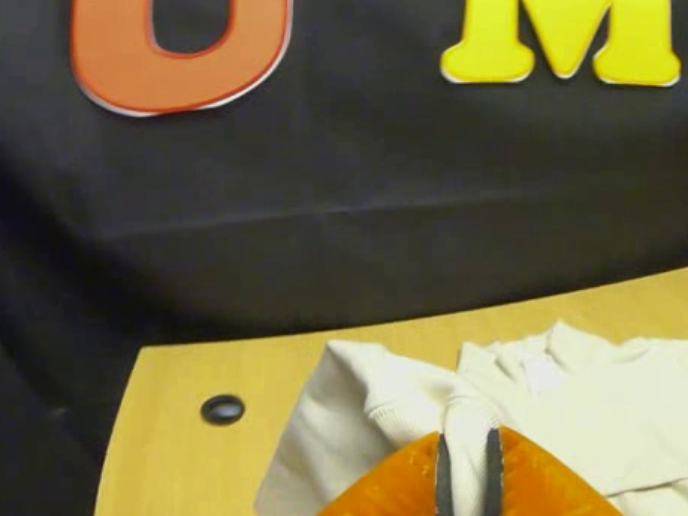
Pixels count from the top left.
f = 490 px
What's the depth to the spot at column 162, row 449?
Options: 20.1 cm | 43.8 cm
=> 43.8 cm
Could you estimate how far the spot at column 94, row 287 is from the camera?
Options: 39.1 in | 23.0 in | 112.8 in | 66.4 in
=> 23.0 in
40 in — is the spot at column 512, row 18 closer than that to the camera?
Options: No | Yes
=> Yes
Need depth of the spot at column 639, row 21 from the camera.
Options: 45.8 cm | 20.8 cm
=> 45.8 cm
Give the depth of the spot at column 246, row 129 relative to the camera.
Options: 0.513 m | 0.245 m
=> 0.513 m
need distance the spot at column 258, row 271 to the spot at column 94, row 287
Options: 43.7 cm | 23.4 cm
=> 23.4 cm
